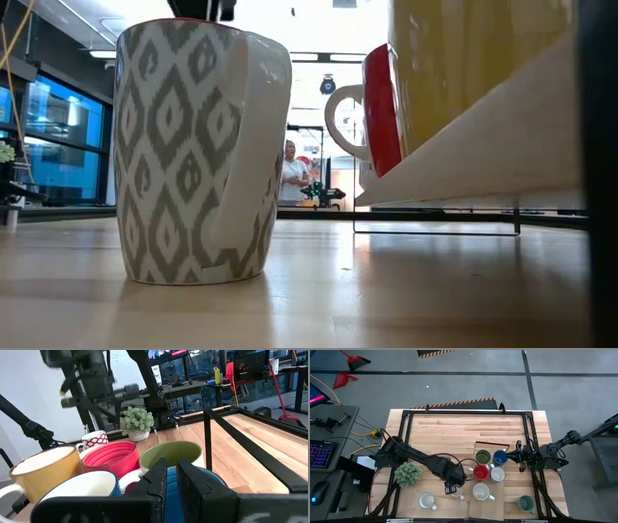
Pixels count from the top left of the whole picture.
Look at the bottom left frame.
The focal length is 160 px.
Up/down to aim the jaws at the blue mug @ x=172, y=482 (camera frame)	down
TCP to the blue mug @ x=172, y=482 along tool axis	0.050 m
